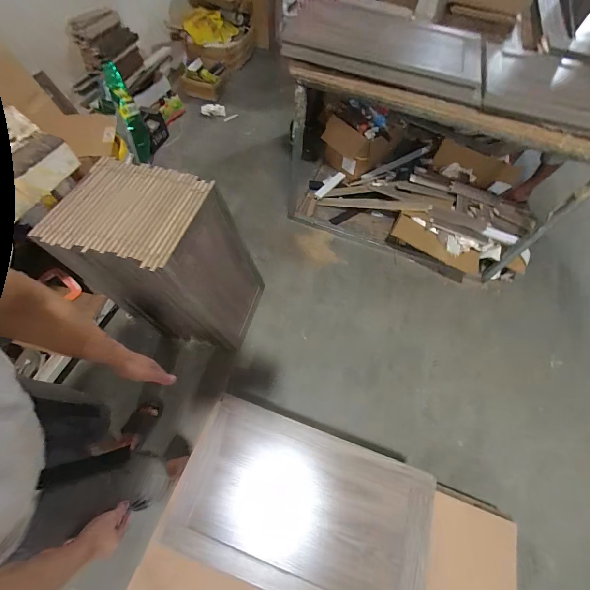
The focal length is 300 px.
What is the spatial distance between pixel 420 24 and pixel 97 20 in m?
1.507

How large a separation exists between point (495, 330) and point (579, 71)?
110.5 centimetres

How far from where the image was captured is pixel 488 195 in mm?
1746

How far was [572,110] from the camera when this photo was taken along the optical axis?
2.998 feet

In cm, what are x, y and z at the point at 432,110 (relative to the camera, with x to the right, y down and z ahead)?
(49.1, -66.3, 106.9)

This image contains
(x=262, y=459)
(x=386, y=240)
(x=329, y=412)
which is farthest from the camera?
(x=386, y=240)

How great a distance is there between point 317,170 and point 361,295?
992 mm

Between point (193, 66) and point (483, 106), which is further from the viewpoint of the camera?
point (193, 66)

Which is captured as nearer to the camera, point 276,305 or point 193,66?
point 276,305

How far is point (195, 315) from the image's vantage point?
107.0 centimetres

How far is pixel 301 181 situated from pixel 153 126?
0.958m

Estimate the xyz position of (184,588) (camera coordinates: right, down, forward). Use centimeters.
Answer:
(-41.5, 109.7, 111.5)

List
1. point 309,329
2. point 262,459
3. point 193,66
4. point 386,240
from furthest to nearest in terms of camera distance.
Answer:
point 193,66
point 386,240
point 309,329
point 262,459

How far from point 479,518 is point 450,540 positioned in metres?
0.133

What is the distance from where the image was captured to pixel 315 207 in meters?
1.971

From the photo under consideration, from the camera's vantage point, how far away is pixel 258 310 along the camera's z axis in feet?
5.127

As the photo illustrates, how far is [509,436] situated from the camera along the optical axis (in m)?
1.371

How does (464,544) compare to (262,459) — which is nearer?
(262,459)

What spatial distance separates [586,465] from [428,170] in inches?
65.82

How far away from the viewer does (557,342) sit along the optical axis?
4.746ft

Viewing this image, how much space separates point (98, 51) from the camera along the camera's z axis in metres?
1.526

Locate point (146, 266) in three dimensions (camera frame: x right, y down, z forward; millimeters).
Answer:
(-423, -82, 851)

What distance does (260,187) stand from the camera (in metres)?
2.004
